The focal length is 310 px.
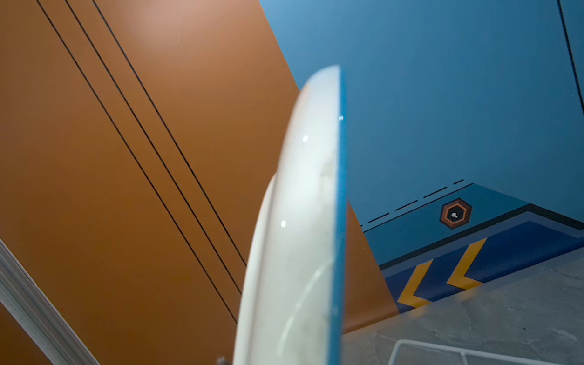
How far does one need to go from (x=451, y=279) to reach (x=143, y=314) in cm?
55.8

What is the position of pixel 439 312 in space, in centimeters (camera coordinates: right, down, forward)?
(22.4, 19.0, 50.7)

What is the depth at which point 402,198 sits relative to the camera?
510mm

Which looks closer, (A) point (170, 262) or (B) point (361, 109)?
(B) point (361, 109)

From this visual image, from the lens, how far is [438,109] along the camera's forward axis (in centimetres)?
47.5

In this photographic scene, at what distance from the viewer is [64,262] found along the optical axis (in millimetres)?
534

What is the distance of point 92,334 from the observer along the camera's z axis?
58.0 cm

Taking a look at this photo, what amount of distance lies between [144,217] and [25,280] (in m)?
0.28

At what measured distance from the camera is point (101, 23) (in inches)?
16.94

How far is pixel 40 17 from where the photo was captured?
1.393ft

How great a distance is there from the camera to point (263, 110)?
1.537ft

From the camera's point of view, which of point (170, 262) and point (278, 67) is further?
point (170, 262)

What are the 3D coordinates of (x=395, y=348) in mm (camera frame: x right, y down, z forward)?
(148, 230, 470)

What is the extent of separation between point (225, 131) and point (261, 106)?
2.57 inches

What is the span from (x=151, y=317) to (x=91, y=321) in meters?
0.13

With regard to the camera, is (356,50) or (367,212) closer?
(356,50)

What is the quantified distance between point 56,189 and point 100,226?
93 millimetres

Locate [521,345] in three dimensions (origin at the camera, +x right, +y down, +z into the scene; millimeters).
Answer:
(279, 190, 415)

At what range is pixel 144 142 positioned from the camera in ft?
1.57

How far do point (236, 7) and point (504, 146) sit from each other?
1.371 ft

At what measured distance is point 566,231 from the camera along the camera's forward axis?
20.70 inches
